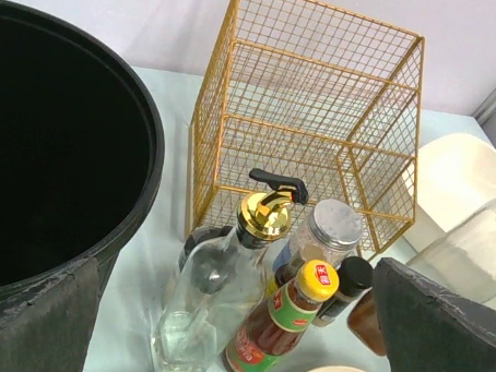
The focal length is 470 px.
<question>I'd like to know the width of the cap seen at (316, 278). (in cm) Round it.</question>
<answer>3</answer>
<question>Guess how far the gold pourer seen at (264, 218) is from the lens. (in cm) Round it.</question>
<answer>30</answer>
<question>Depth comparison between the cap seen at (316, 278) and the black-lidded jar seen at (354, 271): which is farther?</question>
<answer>black-lidded jar</answer>
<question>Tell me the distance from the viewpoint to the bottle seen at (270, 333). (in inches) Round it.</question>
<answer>17</answer>
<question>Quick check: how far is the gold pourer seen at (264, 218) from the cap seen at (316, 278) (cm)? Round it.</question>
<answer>10</answer>
